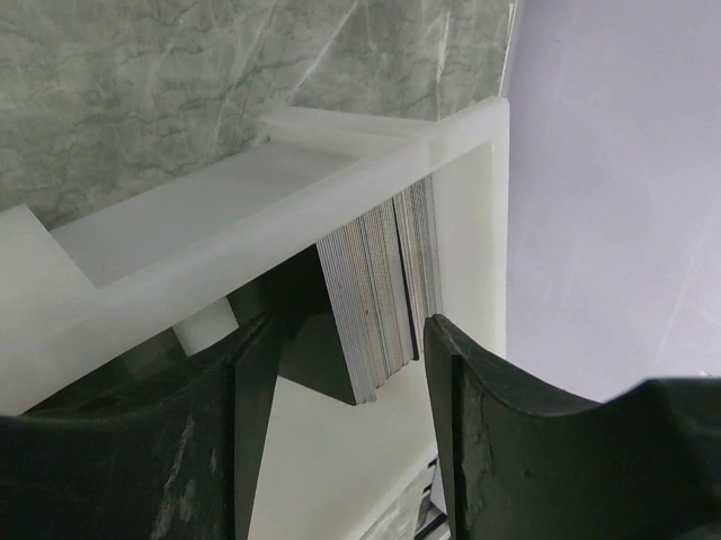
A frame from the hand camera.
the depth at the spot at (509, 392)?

The camera is 7.7 cm from the spot at (509, 392).

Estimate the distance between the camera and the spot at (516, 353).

About 34.9 cm.

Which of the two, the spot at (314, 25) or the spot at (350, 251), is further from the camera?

The spot at (314, 25) is the farther one.

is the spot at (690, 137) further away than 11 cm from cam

yes

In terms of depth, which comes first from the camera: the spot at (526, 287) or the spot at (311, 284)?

I'd say the spot at (311, 284).

